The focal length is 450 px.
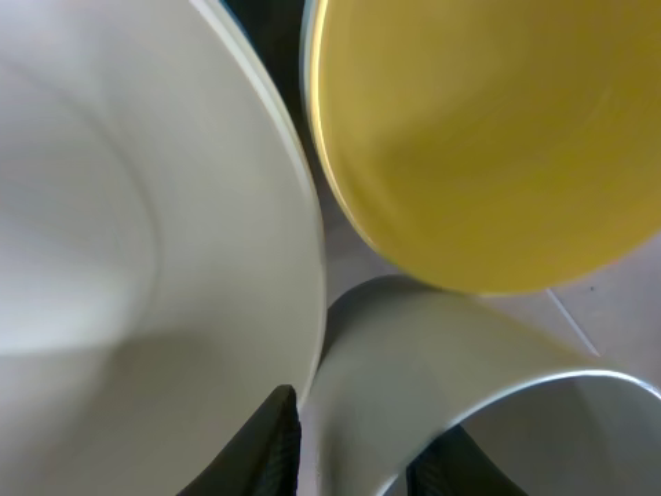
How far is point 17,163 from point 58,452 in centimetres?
10.0

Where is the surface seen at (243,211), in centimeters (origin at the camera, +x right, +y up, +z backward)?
(-2.4, 1.0, -12.5)

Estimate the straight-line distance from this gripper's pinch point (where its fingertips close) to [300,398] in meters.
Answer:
0.031

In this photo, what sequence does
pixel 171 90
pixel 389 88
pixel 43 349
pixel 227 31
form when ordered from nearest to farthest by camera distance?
1. pixel 227 31
2. pixel 171 90
3. pixel 389 88
4. pixel 43 349

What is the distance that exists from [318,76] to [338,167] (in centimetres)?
2.0

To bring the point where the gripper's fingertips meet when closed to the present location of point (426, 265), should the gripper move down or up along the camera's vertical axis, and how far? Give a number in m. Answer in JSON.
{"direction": "up", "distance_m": 0.030}

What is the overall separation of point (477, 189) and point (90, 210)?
117 mm

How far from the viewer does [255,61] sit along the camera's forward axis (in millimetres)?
89

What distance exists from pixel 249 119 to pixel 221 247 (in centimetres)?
5.0

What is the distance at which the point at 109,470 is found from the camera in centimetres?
15.5

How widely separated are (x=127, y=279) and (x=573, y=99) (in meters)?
0.153

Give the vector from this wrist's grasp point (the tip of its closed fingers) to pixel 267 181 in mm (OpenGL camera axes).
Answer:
(-20, 50, -15)

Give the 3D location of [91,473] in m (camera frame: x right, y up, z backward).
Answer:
(-0.081, -0.077, -0.156)

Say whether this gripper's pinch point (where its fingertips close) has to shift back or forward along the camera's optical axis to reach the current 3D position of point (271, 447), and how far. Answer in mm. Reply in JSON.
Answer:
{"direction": "back", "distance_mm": 25}

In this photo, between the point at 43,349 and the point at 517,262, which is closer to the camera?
the point at 517,262

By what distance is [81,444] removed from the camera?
0.526 ft

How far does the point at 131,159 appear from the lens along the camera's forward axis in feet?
0.431

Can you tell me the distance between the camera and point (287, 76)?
0.149m

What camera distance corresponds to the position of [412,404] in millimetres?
82

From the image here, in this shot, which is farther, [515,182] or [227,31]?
[515,182]

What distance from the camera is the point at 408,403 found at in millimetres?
84

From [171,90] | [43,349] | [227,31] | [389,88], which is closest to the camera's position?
[227,31]

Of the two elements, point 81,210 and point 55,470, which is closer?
point 81,210

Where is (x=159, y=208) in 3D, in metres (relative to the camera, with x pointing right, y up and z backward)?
(-0.052, 0.012, -0.139)

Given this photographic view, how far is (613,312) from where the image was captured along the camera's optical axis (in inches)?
9.89

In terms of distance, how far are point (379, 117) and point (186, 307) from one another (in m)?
0.089

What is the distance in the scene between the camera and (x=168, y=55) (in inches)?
3.93
